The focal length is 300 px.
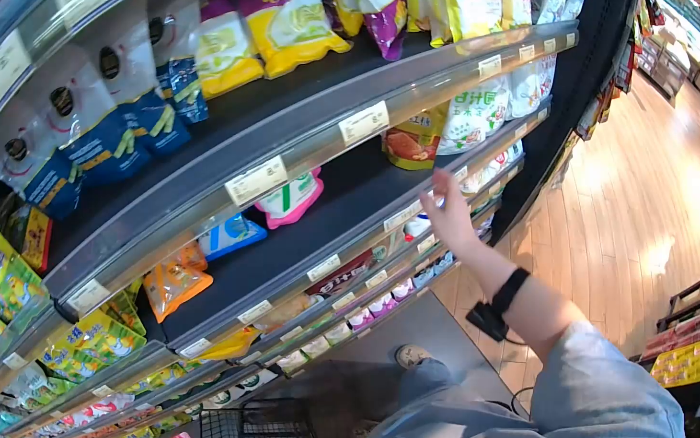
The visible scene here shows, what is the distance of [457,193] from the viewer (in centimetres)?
43.0

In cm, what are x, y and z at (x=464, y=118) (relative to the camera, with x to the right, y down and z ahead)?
(23.3, -20.2, 54.1)

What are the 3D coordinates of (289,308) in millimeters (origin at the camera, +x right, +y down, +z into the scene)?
(-152, 223, 706)

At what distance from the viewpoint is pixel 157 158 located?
0.310 m

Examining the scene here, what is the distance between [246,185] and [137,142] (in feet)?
0.546

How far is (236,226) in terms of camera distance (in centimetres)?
52.8

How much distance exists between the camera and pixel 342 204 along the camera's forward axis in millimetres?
605

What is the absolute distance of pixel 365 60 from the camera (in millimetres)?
426

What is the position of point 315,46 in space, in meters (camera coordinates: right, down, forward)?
(-0.048, -0.246, 0.367)

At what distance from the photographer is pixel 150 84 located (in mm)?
236

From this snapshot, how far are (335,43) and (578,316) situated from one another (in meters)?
0.496

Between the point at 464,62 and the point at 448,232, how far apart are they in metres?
0.256

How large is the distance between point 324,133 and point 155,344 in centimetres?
51.1

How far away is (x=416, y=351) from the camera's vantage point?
4.307 feet

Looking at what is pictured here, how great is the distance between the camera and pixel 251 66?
374 millimetres

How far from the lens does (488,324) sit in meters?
0.377
